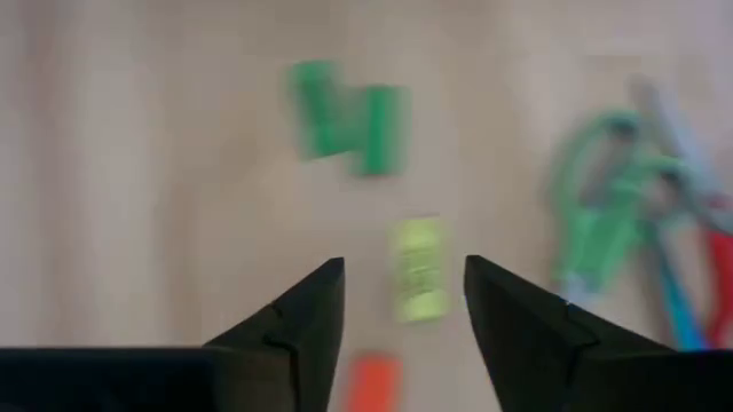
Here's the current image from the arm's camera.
What is the two-direction offset between the gripper axis and the yellow eraser at column 418, row 271?
(a) right 0.6 inches; down 1.6 inches
(b) right 0.6 inches; up 1.6 inches
Answer:
(a)
how far till the fingertips are even with the yellow eraser at column 418, row 271
(a) 4.2 inches
(b) 2.7 inches
(c) 1.7 inches
(d) 1.1 inches
Answer:
(b)
